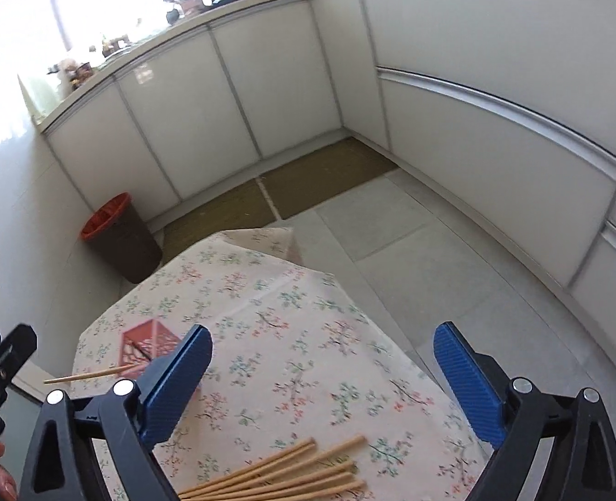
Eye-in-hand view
Determine whether pixel (x=517, y=277) is positioned farther from the camera than the floral tablecloth at (x=310, y=360).
a) No
b) Yes
b) Yes
Distance of pixel (x=338, y=446) relative to pixel (x=322, y=423)?
a) 2 centimeters
b) 4 centimeters
b) 4 centimeters
How much distance separates the camera from pixel (x=210, y=116)?
a) 99 centimeters
b) 183 centimeters
a) 99 centimeters
So how far is pixel (x=532, y=104) from pixel (x=210, y=116)?
a) 53 centimeters
b) 27 centimeters
c) 106 centimeters
d) 13 centimeters
c) 106 centimeters
